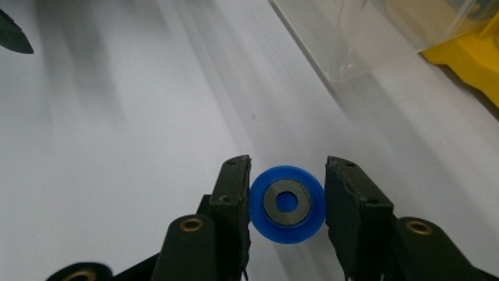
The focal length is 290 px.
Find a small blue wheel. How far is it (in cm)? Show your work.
Location: (310, 221)
Endpoints: (287, 166), (287, 243)
Apparent span = 243 - 166 = 77 px
Real span ≈ 2.3 cm
Distance = focal length · real span / apparent span = 290 · 2.3 / 77 = 8.7 cm
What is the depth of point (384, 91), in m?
0.17
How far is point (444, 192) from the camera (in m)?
0.14
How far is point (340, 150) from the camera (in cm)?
15.4
